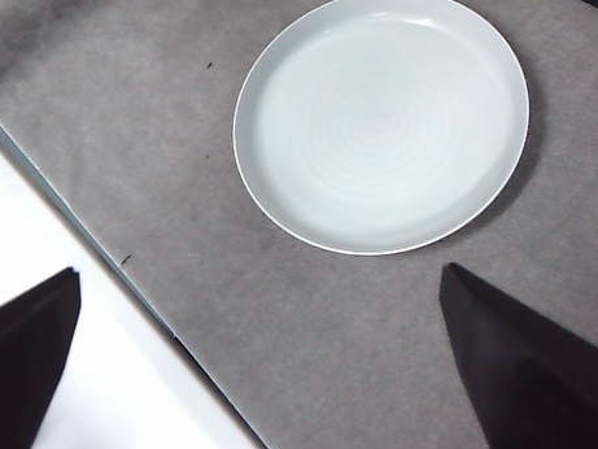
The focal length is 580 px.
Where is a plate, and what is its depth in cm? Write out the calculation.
Position in the image: (382, 118)
Endpoints: (234, 121), (527, 121)
Size in pixels = 527 - 234 = 293 px
True size ~ 18.5 cm
Distance = focal length * true size / size in pixels = 580 * 18.5 / 293 = 36.6 cm
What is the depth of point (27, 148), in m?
0.483
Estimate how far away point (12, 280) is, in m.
0.433
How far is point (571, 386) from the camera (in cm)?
7.8
